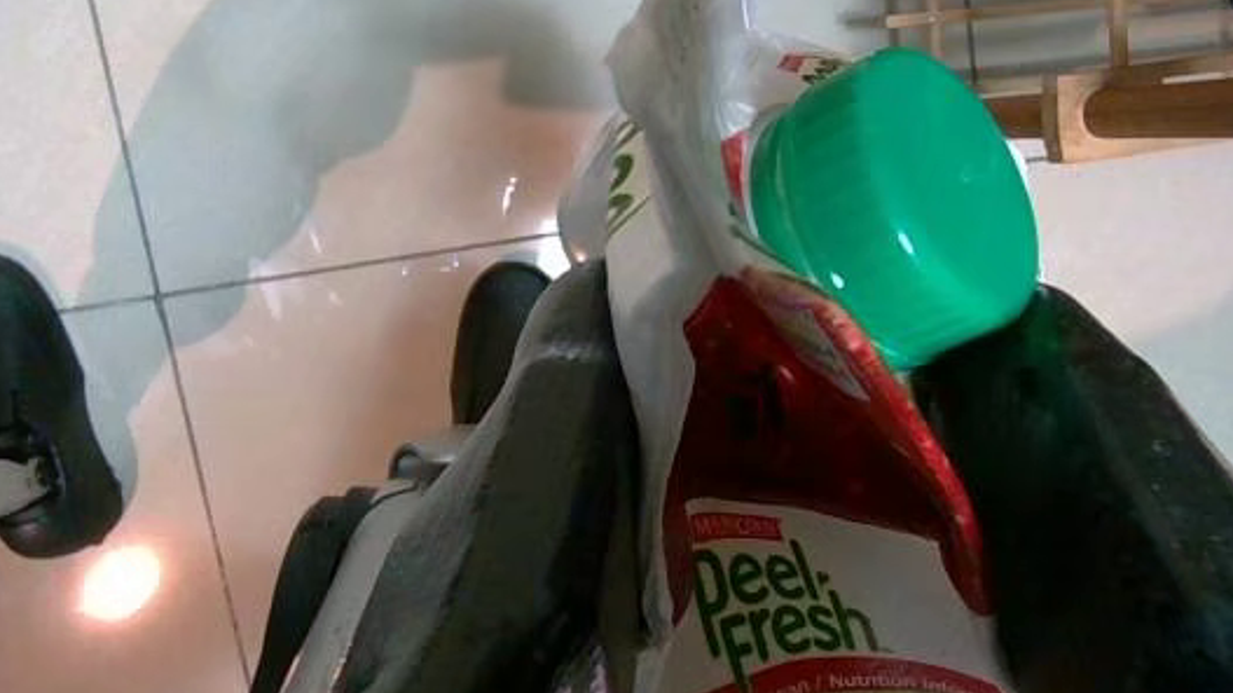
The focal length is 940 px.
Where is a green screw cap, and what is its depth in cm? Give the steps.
Pixel: (890, 193)
Opposite edges: (828, 80), (958, 342)
Apparent size = sqrt((958 - 828)^2 + (342 - 80)^2) = 292 px
Real size: about 2.3 cm
Distance = focal length * real size / apparent size = 940 * 2.3 / 292 = 7.4 cm
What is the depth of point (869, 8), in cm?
64.5
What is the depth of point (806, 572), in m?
0.09
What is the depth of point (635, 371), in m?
0.07
